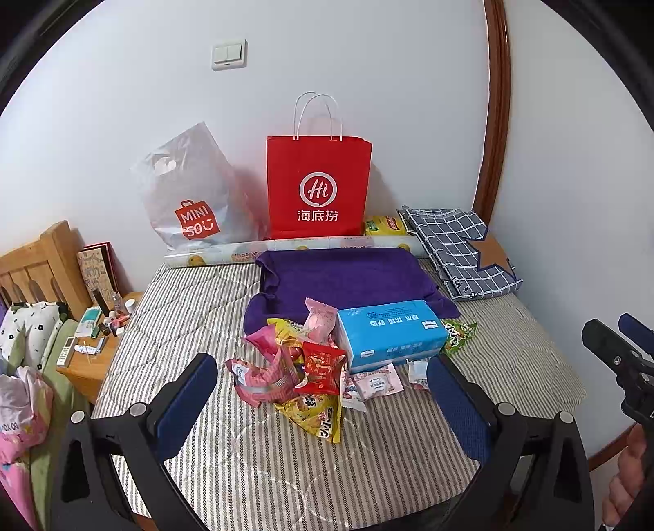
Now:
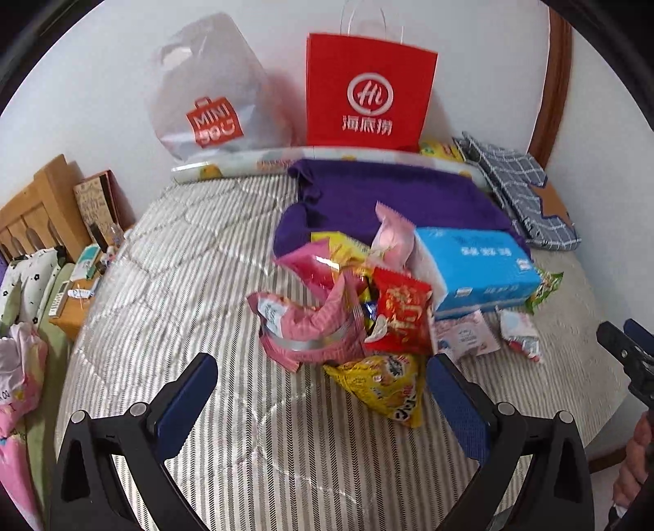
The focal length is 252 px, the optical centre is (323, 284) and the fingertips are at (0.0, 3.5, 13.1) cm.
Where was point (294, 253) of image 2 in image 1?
[255, 334]
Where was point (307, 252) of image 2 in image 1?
[263, 333]
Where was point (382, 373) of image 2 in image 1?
[299, 403]
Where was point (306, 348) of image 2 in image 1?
[261, 392]
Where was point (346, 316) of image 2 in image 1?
[283, 373]
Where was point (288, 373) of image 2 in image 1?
[253, 409]
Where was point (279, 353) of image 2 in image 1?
[247, 396]
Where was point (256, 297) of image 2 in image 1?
[231, 362]
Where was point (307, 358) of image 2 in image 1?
[262, 398]
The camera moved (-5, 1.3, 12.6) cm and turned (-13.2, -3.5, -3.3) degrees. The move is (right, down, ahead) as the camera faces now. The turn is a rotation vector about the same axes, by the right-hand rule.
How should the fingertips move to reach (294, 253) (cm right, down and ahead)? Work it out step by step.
Match in image 1: (255, 334)
Lens distortion: too large to triangulate
Estimated depth ≈ 22.6 cm
Right of the camera = (x − centre x) × depth ÷ focal length = (294 − 323) × 22.6 ÷ 252 = -2.6 cm
Down from the camera = (y − centre y) × depth ÷ focal length = (253 − 284) × 22.6 ÷ 252 = -2.8 cm
Offset = (right, down, depth) − fingertips = (-2.6, -2.8, 22.6) − (0.0, 3.5, 13.1) = (-2.6, -6.3, 9.5) cm
Between the fingers? no
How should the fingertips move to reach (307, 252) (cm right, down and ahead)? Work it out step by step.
Match in image 1: (263, 333)
Lens distortion: too large to triangulate
Estimated depth ≈ 22.2 cm
Right of the camera = (x − centre x) × depth ÷ focal length = (307 − 323) × 22.2 ÷ 252 = -1.4 cm
Down from the camera = (y − centre y) × depth ÷ focal length = (252 − 284) × 22.2 ÷ 252 = -2.8 cm
Offset = (right, down, depth) − fingertips = (-1.4, -2.8, 22.2) − (0.0, 3.5, 13.1) = (-1.4, -6.3, 9.1) cm
Between the fingers? no
